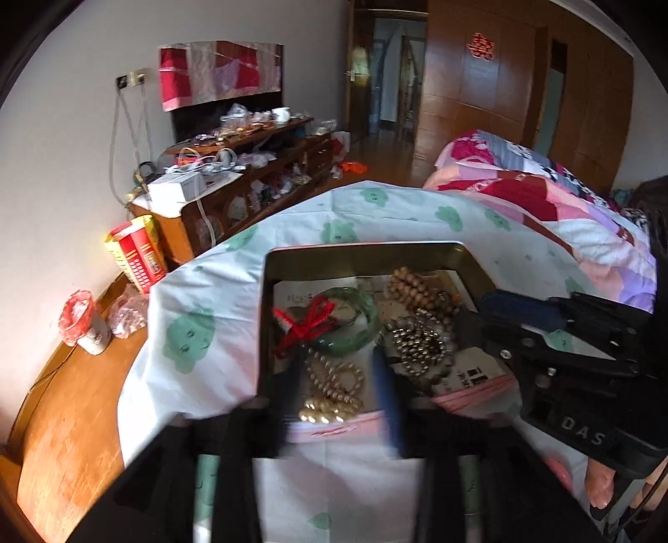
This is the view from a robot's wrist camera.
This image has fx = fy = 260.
The actual distance between the bed located at x=200, y=301 and the tin located at x=266, y=318 is close to 8.9 centimetres.
The range offset of the bed located at x=200, y=301 beyond the tin located at x=266, y=318 is 4.0 centimetres.
Seen from the camera, of the surface at x=155, y=247 and the surface at x=454, y=108 the further one is the surface at x=454, y=108.
From the camera's viewpoint, the farther of the surface at x=374, y=491 and the surface at x=523, y=277 is the surface at x=523, y=277.
The camera sees the surface at x=166, y=295 at a depth of 21.8 centimetres.
